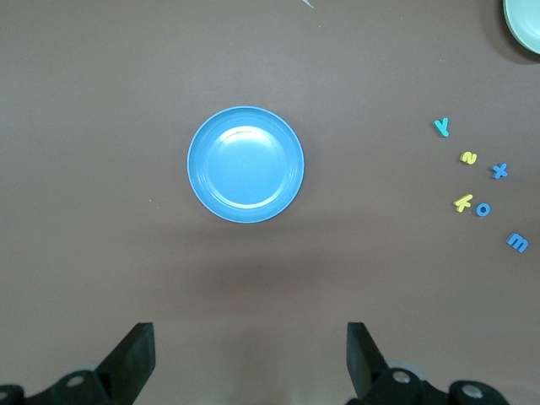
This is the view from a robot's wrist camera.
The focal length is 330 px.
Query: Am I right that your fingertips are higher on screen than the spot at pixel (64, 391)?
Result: Yes.
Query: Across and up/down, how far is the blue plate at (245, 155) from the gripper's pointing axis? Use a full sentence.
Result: To center the blue plate at (245, 155) on the tool axis, the gripper moves 1.5 inches left and 4.5 inches up.
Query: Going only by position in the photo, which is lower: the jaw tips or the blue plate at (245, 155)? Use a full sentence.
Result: In the photo, the jaw tips appear lower than the blue plate at (245, 155).
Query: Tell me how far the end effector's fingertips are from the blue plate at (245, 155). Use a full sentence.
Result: The separation between the fingertips and the blue plate at (245, 155) measures 17.0 inches.
